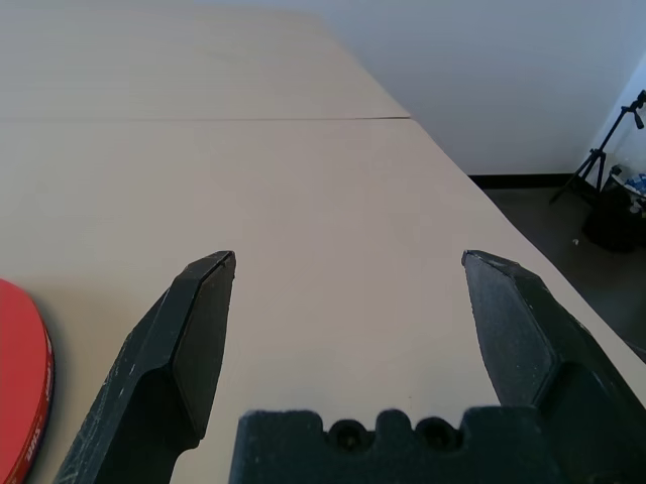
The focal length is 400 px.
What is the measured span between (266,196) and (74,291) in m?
0.145

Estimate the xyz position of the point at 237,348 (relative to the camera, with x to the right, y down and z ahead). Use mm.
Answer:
(-40, 52, 195)

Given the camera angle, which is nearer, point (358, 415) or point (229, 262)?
point (229, 262)

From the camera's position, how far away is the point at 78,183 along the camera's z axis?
0.302 metres

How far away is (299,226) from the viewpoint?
0.277m

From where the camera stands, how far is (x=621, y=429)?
0.213 feet

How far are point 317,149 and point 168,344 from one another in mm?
319

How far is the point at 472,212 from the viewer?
1.001 feet

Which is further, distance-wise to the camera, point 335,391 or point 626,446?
point 335,391

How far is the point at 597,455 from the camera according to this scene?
69mm

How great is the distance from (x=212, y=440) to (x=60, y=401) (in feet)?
0.227

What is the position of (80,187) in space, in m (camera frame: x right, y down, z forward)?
(-0.182, -0.043, 0.298)

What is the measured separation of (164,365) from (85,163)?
1.043 feet

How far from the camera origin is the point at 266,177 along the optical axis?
327 mm

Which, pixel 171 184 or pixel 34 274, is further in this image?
pixel 171 184

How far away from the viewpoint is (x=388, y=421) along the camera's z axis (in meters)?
0.061

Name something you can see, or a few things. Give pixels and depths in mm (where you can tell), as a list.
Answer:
- paddle (19, 382): 156 mm
- tripod (600, 169)

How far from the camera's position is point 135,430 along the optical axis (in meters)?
0.066
